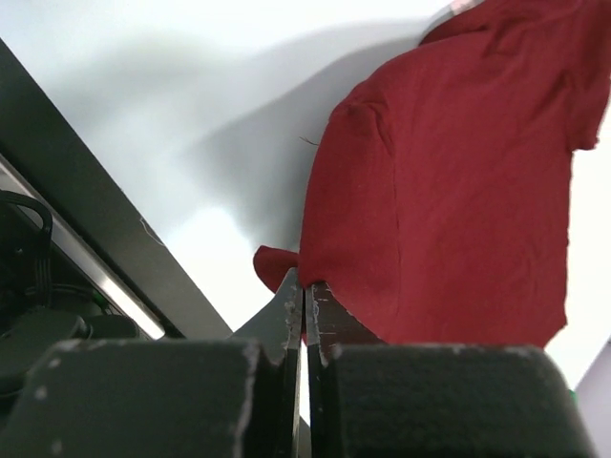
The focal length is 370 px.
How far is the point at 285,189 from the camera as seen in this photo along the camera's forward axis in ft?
0.987

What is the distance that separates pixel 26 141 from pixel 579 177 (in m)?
0.701

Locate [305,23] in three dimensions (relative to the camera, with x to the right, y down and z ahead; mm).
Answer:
(-3, -152, 272)

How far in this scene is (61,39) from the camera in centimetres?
20.1

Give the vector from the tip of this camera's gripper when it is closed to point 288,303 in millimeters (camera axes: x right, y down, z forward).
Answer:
(-4, 3, -46)

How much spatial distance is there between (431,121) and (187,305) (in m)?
0.273

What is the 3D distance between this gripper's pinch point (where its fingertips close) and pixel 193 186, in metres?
0.144

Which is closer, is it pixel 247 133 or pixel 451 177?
pixel 247 133

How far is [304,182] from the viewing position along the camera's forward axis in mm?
309

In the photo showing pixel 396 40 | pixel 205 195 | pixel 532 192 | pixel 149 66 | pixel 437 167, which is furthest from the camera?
pixel 532 192

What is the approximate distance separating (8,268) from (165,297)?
9.5 cm

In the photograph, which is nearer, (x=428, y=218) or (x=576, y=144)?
(x=428, y=218)

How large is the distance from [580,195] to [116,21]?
689mm

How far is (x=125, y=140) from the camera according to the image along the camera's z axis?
0.230 meters

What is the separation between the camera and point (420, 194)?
377 mm

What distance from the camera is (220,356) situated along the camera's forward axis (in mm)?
33

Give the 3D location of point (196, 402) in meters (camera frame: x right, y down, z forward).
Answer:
(-0.009, 0.014, 0.030)

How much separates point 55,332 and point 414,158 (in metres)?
0.312

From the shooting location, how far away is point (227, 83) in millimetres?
254

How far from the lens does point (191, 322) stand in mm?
286

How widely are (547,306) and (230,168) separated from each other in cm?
57.6

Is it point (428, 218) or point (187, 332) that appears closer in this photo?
point (187, 332)

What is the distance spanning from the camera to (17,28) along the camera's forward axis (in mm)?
190

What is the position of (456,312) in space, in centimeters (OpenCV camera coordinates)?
(18.8, 10.6, 46.6)

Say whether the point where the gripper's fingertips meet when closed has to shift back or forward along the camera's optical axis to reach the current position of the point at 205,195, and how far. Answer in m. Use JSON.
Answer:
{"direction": "forward", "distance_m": 0.117}

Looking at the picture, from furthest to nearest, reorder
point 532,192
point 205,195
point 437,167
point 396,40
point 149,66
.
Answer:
point 532,192 > point 437,167 > point 396,40 > point 205,195 > point 149,66

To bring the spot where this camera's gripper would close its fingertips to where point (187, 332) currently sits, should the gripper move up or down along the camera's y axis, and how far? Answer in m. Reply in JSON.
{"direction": "down", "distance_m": 0.063}
